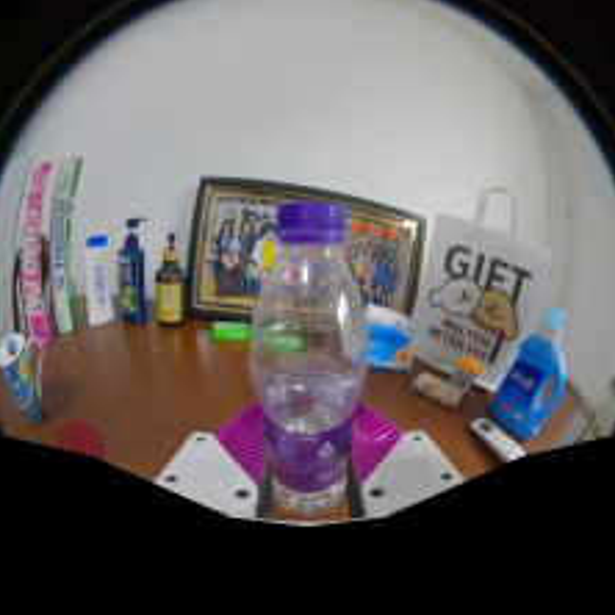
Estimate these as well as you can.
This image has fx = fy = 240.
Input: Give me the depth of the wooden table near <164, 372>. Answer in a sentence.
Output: The z-distance from the camera to the wooden table near <164, 372> is 0.340 metres.
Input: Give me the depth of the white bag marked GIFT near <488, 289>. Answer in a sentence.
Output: The z-distance from the camera to the white bag marked GIFT near <488, 289> is 0.402 metres.
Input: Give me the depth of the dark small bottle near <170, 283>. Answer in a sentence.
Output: The z-distance from the camera to the dark small bottle near <170, 283> is 0.454 metres.
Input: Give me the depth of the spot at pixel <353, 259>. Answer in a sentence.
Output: The z-distance from the camera to the spot at pixel <353, 259> is 0.603 metres.
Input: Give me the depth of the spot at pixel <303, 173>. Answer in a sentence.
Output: The z-distance from the camera to the spot at pixel <303, 173> is 0.576 metres.
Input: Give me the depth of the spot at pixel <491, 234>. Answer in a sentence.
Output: The z-distance from the camera to the spot at pixel <491, 234> is 0.382 metres.
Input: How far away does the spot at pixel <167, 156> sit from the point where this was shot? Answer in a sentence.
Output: The spot at pixel <167, 156> is at a depth of 0.483 metres.
